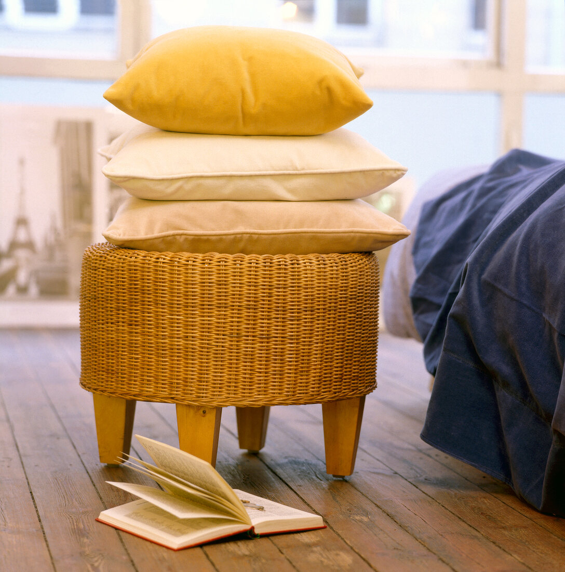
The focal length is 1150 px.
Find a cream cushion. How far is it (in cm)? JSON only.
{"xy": [247, 165], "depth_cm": 153.1}
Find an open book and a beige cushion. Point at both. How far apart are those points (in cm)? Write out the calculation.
Open book: at (196, 504), depth ≈ 144.6 cm
Beige cushion: at (253, 226), depth ≈ 153.3 cm
Difference in the image plane ≈ 35.9 cm
Depth difference = 153.3 - 144.6 = 8.7 cm
Distance = √(difference in the image plane² + depth difference²) = √(35.9² + 8.7²) = 36.9 cm
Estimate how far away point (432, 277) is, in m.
1.866
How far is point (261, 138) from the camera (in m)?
1.569
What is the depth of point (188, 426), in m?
1.534
